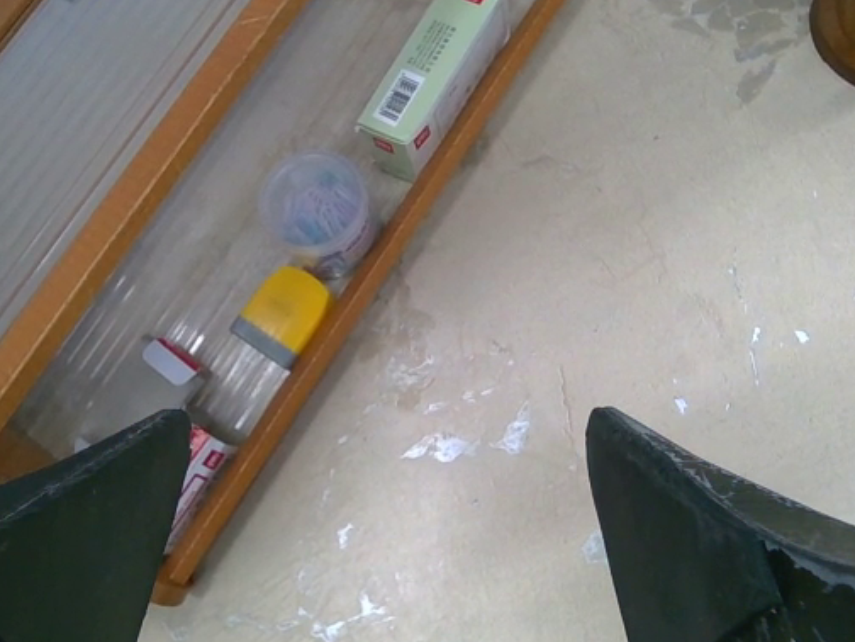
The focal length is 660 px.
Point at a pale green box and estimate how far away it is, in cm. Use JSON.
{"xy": [411, 111], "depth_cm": 35.9}
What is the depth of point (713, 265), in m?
0.360
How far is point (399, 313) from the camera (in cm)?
38.9
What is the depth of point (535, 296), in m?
0.375
